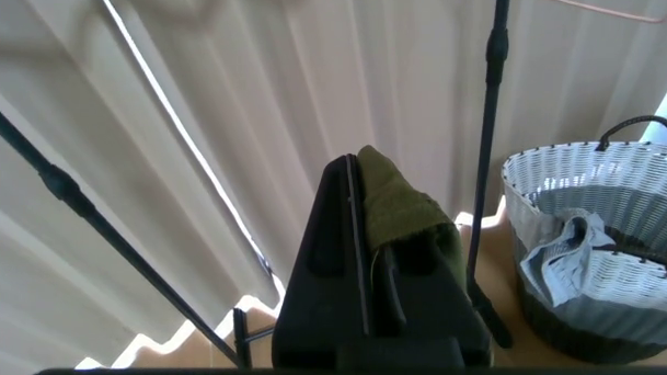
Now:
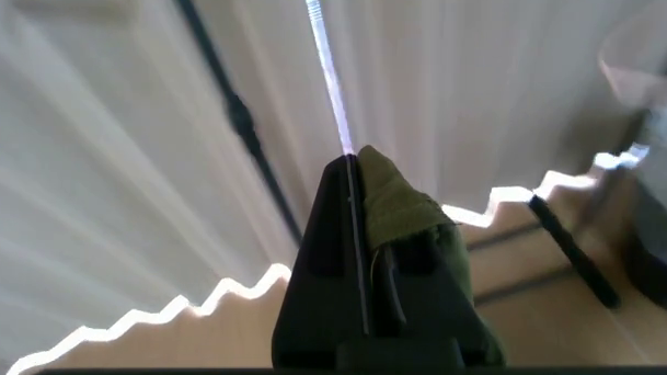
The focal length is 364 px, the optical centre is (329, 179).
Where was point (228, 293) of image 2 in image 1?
[144, 345]
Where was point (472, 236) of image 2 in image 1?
hidden
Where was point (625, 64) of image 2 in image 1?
hidden
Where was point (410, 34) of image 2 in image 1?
[263, 98]
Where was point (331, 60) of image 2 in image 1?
[185, 124]
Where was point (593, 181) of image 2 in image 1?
[498, 222]
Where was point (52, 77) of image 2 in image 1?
out of view
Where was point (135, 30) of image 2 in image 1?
out of view
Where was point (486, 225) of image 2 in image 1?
hidden
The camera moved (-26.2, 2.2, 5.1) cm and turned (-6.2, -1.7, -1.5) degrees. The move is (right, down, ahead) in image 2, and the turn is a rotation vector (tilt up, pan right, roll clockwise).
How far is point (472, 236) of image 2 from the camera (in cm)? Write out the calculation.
In image 1: hidden, so can't triangulate
Depth ~ 118.5 cm
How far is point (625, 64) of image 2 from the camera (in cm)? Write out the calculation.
In image 1: hidden, so can't triangulate
Depth ~ 90.5 cm
